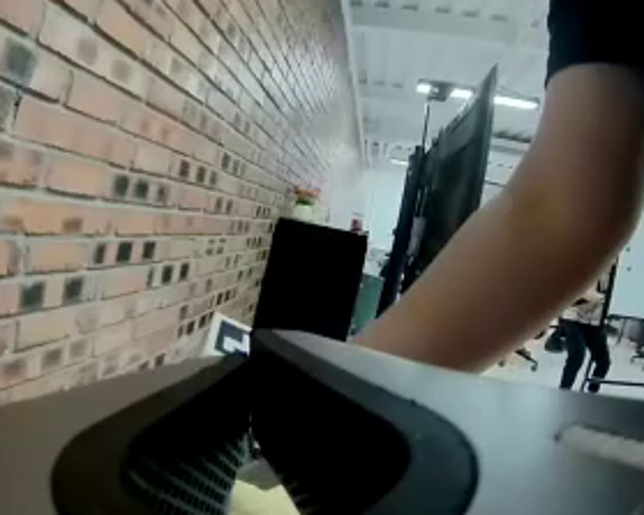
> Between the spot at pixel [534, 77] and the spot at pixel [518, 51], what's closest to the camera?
spot at pixel [518, 51]
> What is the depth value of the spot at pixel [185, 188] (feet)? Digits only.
2.4
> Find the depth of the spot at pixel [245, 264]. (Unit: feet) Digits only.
4.4
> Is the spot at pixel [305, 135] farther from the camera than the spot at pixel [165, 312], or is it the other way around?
spot at pixel [305, 135]
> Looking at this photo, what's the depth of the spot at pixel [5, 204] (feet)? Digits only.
1.1
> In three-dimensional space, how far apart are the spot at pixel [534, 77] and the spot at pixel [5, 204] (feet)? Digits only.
13.6
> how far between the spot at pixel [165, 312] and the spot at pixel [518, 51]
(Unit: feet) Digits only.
10.8
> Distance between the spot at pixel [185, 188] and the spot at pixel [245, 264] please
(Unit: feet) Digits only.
2.0
